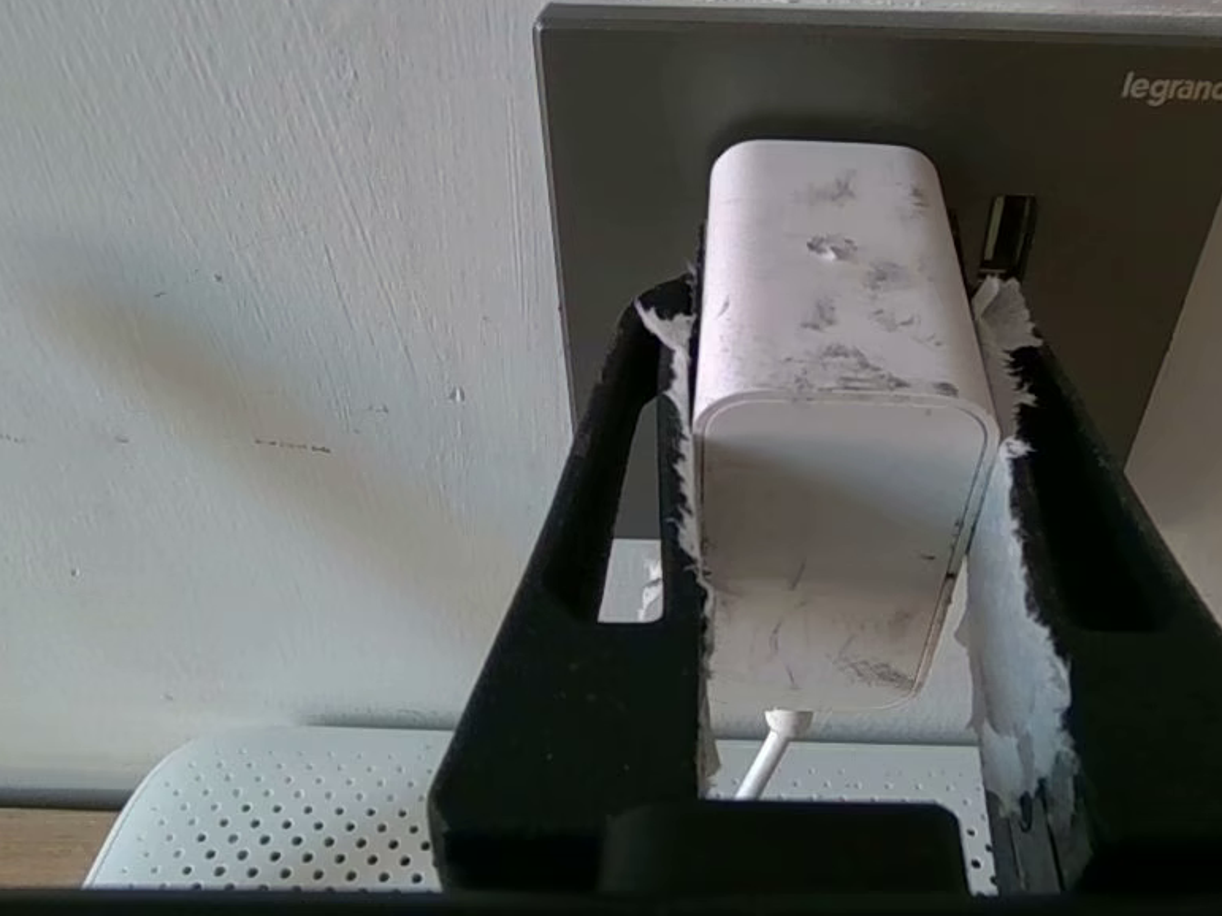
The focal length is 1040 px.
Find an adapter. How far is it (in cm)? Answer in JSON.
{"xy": [826, 409], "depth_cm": 10.0}
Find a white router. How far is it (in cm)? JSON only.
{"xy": [238, 812], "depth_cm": 21.2}
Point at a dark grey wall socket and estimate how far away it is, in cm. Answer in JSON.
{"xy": [896, 91], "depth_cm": 13.4}
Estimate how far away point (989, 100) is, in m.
0.134
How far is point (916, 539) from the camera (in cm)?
11.0
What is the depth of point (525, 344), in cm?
16.8
